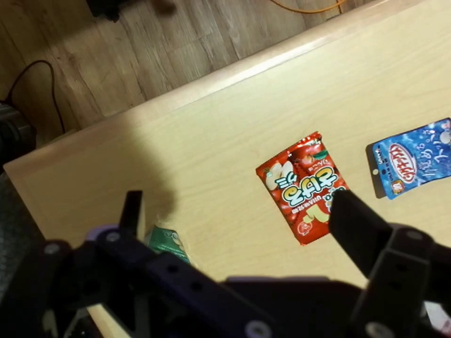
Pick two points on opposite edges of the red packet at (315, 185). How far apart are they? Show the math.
True span ≈ 9.5 cm
Opposite edges: (279, 208), (338, 172)
Span in pixels = sqrt((338 - 279)^2 + (208 - 172)^2) = 69 px
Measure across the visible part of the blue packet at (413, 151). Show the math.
True span ≈ 8.0 cm
Opposite edges: (406, 132), (425, 183)
Span in pixels = sqrt((425 - 406)^2 + (183 - 132)^2) = 54 px
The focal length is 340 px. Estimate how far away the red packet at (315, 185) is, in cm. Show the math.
Depth = focal length * true span / span in pixels = 340 * 9.5 / 69 = 46.8 cm
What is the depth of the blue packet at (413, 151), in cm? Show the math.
Depth = focal length * true span / span in pixels = 340 * 8.0 / 54 = 50.4 cm
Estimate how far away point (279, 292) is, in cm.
9.2
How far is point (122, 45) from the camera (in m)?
1.157
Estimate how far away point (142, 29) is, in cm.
114.5
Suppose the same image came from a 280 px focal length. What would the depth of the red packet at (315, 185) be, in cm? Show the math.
Depth = focal length * true span / span in pixels = 280 * 9.5 / 69 = 38.6 cm
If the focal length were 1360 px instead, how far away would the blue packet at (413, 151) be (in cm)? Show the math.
Depth = focal length * true span / span in pixels = 1360 * 8.0 / 54 = 201.5 cm
